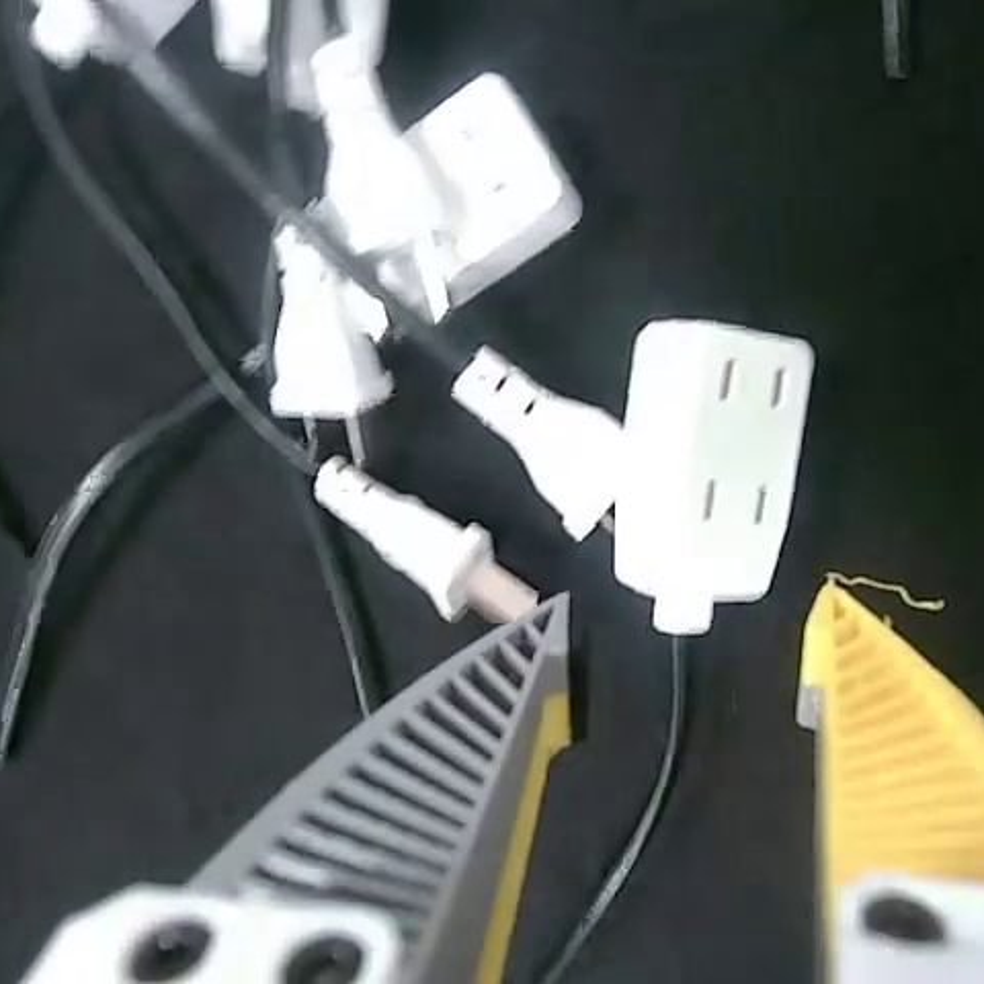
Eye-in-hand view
Q1. From the camera's view, which way should the plug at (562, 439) be slid if it is meant to get closer to the white outlet socket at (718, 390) sideways: right or left?
Options: left | right
A1. right

Q2. Suppose the left side of the image were blacked out. Would the white outlet socket be hidden?
Options: yes | no
A2. no

